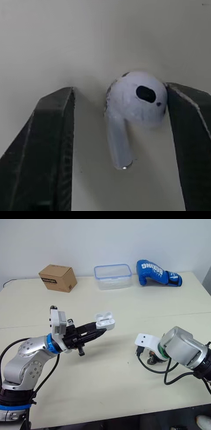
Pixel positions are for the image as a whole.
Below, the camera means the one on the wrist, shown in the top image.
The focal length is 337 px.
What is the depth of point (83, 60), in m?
0.102
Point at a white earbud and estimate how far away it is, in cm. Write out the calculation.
Location: (133, 106)
Opposite edges: (106, 120), (163, 120)
Size in pixels = 163 − 106 = 57 px
True size ≈ 1.7 cm
Distance from the camera = focal length × true size ÷ size in pixels = 337 × 1.7 ÷ 57 = 10.1 cm
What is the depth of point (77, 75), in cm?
10.3
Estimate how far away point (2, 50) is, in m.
0.103
